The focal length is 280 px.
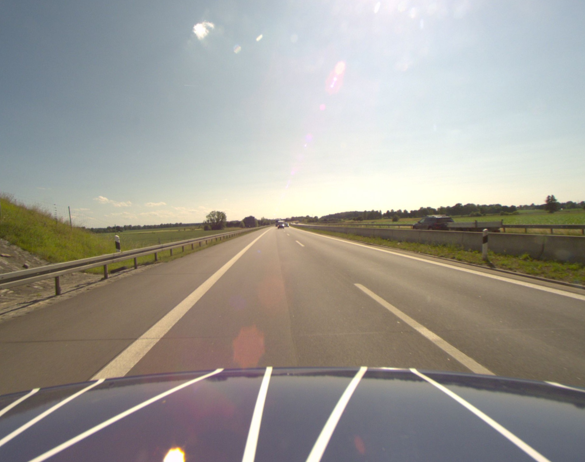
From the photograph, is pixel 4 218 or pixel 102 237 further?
pixel 102 237

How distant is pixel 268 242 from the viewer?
23881 mm

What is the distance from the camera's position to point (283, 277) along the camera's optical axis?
862 cm

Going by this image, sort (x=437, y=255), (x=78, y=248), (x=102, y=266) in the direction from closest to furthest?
(x=102, y=266) → (x=437, y=255) → (x=78, y=248)

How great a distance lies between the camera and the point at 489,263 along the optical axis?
9.84 meters

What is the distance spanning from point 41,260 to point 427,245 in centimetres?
1809

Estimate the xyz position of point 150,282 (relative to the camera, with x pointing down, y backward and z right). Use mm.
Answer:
(1558, -8181, -4362)

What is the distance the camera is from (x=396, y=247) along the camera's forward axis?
53.3ft

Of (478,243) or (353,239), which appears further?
(353,239)

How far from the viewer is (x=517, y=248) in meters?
9.82

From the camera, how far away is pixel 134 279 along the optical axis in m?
8.56

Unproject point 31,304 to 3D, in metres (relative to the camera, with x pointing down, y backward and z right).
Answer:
(2.18, -7.72, -7.81)

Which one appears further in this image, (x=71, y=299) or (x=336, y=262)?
(x=336, y=262)

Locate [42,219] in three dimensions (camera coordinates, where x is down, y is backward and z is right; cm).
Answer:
(-68, -1512, -1469)

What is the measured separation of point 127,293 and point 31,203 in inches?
598

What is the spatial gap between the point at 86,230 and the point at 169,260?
10026 mm

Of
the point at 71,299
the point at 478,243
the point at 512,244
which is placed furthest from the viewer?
the point at 478,243

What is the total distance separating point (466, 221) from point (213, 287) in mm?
21177

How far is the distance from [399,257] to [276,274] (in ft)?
20.2

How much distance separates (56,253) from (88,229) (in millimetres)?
7898

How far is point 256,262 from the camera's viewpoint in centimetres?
1192

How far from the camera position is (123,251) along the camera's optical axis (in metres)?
18.7

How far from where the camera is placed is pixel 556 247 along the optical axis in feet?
28.1
